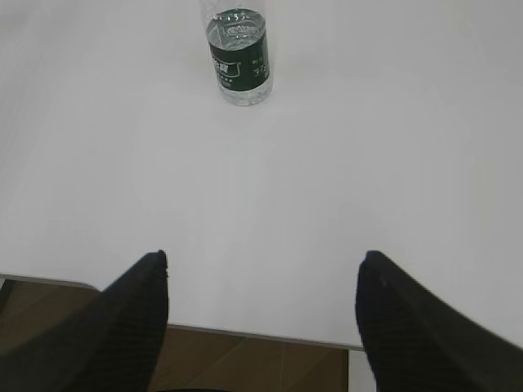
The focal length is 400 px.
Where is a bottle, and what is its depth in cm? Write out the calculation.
Position in the image: (233, 22)
Edge pixels: (211, 54), (267, 48)
Size in pixels = sqrt((267 - 211)^2 + (54 - 48)^2) = 56 px
True size ≈ 5.4 cm
Distance = focal length * true size / size in pixels = 400 * 5.4 / 56 = 38.6 cm
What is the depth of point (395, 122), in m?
0.42
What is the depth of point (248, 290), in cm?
33.3
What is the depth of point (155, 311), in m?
0.11
